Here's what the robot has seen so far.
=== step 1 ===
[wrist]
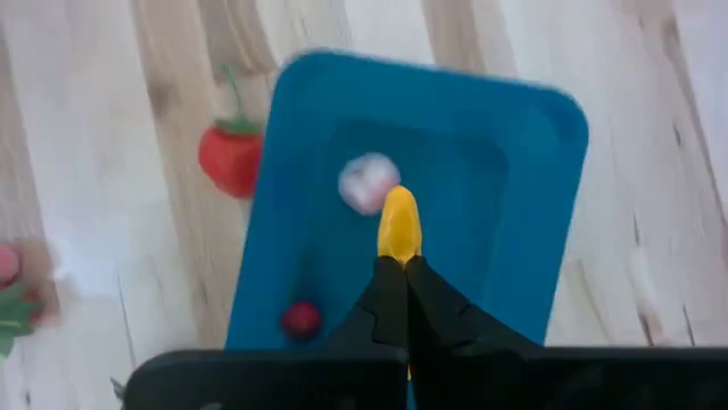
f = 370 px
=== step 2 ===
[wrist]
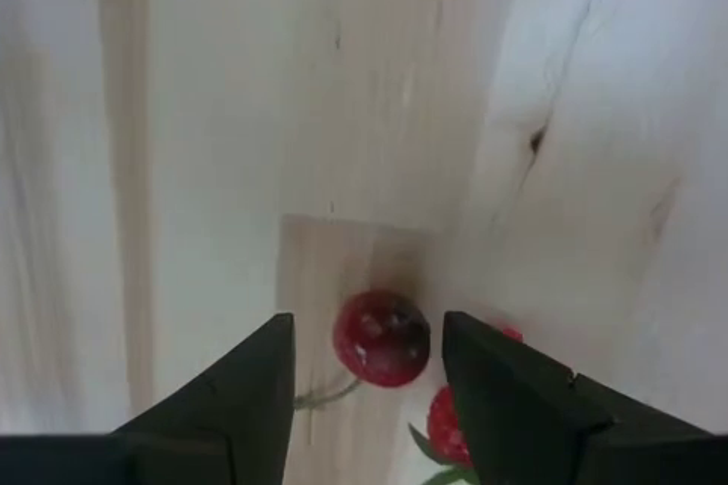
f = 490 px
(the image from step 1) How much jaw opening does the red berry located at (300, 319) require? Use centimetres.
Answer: 2 cm
